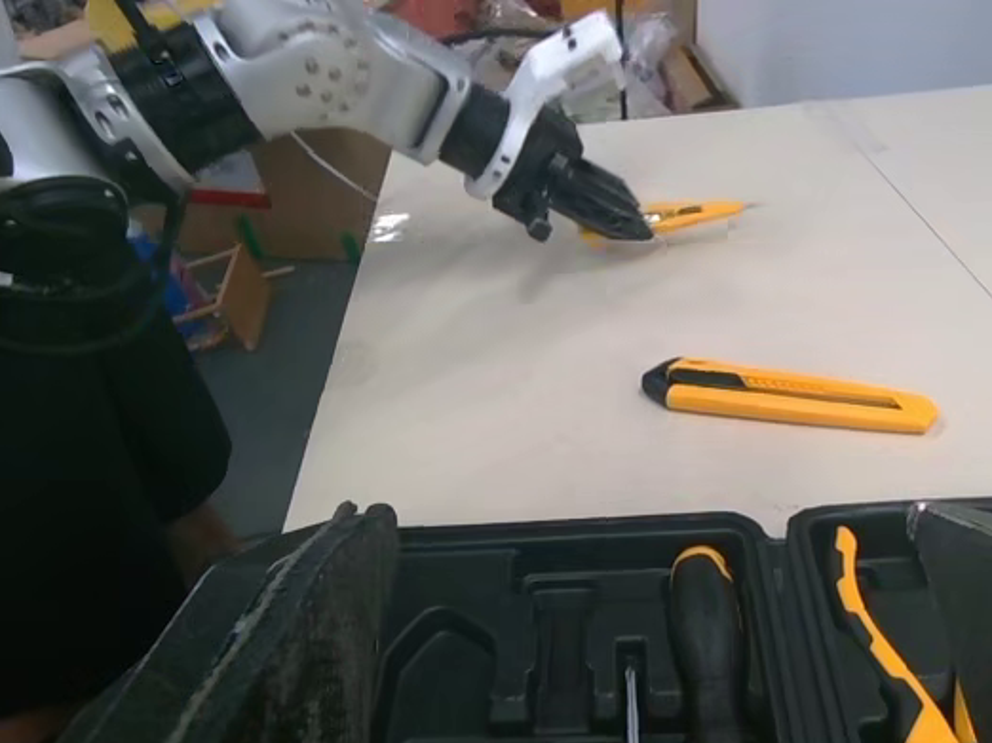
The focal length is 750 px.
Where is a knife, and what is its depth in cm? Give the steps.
Location: (791, 398)
Edges: (642, 379), (937, 416)
Span in pixels = sqrt((937 - 642)^2 + (416 - 379)^2) = 297 px
True span: about 14.7 cm
Depth = focal length * true span / span in pixels = 750 * 14.7 / 297 = 37.1 cm
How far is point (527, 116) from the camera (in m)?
0.411
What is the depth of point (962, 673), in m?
0.090
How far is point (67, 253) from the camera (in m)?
0.320
